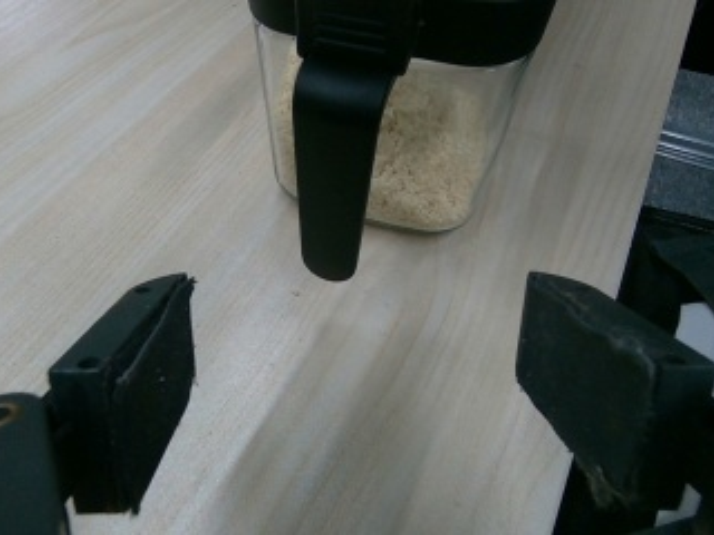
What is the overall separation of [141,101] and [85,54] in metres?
0.05

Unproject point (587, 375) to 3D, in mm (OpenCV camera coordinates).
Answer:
(36, 17, 78)

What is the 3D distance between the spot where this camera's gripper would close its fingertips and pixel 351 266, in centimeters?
2.0

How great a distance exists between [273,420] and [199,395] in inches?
0.89

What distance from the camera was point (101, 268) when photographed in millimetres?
155

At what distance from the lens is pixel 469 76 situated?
0.12 meters

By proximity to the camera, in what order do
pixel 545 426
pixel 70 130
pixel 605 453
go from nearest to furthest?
1. pixel 605 453
2. pixel 545 426
3. pixel 70 130

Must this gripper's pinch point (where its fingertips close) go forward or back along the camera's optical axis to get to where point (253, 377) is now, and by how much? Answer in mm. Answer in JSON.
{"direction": "forward", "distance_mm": 25}

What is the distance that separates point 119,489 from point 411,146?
0.11m

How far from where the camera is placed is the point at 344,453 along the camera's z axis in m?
0.13

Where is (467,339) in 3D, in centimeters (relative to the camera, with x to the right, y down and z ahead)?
(3.3, 2.2, 14.8)

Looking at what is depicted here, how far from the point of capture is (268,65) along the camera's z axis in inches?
5.15

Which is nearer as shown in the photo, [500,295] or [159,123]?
[500,295]

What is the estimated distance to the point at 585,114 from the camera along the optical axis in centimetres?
20.7

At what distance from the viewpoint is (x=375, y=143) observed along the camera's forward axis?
10.3 centimetres

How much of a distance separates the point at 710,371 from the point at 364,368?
8.8 centimetres

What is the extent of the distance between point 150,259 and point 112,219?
24 millimetres

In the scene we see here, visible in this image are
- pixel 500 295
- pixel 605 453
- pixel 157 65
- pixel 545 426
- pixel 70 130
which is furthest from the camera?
pixel 157 65

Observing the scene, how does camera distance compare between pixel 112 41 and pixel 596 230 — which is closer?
pixel 596 230

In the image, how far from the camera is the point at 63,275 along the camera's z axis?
0.503 feet

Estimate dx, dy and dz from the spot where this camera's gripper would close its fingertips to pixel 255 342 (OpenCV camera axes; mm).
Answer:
(-32, 16, 31)

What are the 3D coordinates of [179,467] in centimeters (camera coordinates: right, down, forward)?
(-4.7, 5.3, 12.4)

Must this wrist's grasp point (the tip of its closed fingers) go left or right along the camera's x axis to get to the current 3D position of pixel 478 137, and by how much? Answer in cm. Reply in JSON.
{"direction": "right", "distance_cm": 3.1}

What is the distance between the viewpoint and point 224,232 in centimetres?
16.6

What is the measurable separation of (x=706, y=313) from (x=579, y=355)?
0.21 m

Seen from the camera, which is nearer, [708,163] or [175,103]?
[175,103]

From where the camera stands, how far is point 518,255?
0.17 metres
